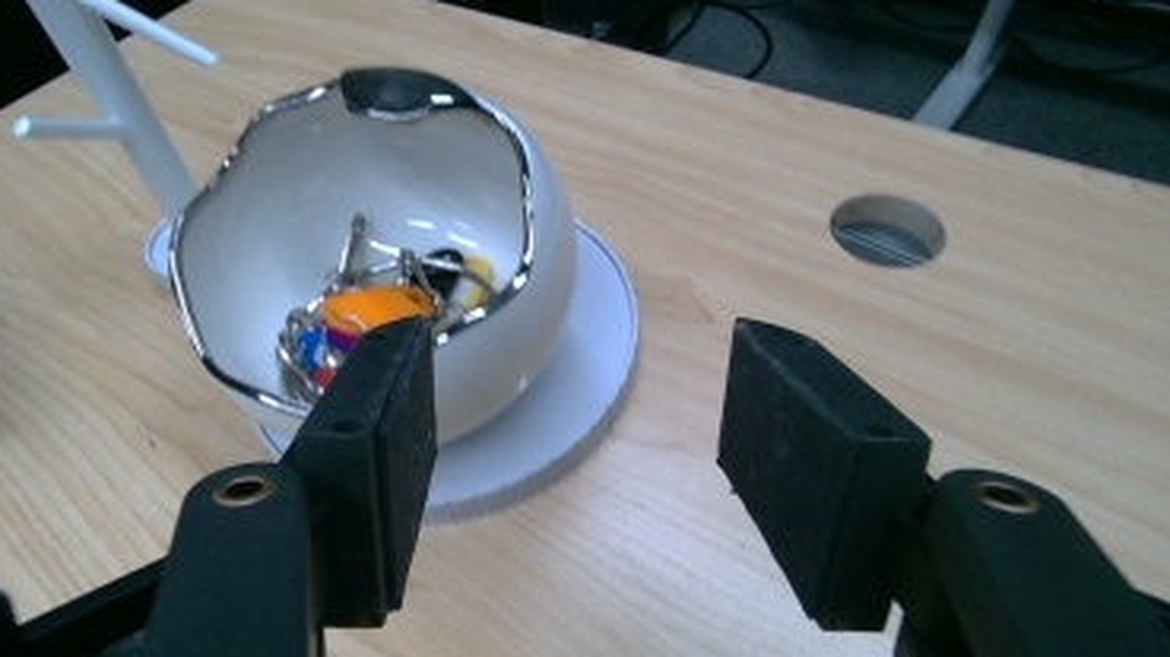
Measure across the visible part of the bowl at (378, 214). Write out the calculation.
Physical size: about 13.6 cm
Opposite edges: (173, 246), (575, 263)
Size in the image = sqrt((575 - 173)^2 + (263 - 246)^2) = 402 px
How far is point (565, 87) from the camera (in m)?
0.418
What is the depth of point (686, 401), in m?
0.273
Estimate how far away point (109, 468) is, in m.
0.285
